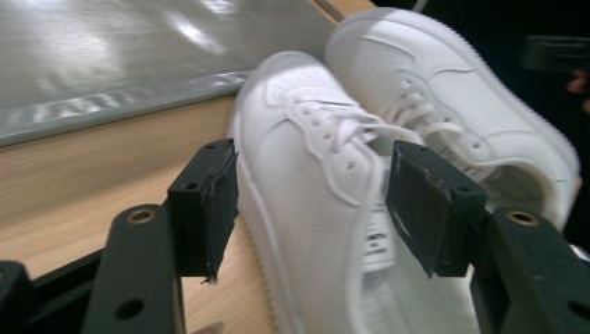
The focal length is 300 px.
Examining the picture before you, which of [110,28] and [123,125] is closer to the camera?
[123,125]

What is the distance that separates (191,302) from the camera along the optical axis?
17.0 centimetres

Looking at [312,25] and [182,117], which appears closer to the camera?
[182,117]

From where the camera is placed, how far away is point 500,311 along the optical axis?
0.213 feet

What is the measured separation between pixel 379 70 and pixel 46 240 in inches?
11.09

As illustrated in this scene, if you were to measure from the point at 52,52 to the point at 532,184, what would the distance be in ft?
1.459

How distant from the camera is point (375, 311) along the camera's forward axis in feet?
0.590

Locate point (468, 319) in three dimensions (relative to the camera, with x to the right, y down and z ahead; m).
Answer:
(0.083, 0.073, 0.144)

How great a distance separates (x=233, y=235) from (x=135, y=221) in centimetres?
13.6

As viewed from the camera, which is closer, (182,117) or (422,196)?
(422,196)

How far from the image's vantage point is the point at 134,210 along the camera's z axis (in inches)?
2.96

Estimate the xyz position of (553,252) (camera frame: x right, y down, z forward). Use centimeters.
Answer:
(5.2, 1.7, 6.1)

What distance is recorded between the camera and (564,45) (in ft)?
0.934

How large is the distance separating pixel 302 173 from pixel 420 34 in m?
0.202

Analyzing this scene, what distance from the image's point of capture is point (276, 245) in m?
0.172

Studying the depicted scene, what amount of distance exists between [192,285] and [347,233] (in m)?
0.102

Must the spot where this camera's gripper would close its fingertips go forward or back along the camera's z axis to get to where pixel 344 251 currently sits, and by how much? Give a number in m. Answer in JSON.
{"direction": "forward", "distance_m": 0.022}

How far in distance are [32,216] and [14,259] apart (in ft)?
0.080

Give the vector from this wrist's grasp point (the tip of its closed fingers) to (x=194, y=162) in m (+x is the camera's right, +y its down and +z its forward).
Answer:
(-0.035, 0.003, -0.017)

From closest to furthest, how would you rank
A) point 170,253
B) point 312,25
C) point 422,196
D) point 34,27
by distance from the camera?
point 170,253 → point 422,196 → point 34,27 → point 312,25

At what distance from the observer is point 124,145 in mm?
214

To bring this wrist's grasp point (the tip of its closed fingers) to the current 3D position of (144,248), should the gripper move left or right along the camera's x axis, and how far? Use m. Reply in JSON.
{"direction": "left", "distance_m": 0.036}

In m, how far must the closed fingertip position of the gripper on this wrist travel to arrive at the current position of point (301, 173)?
0.059

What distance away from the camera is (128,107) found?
0.754 ft

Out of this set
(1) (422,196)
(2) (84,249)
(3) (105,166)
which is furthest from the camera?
(3) (105,166)

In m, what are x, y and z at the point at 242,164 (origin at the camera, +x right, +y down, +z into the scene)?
(-0.036, -0.002, 0.207)

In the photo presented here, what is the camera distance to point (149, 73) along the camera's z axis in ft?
0.854
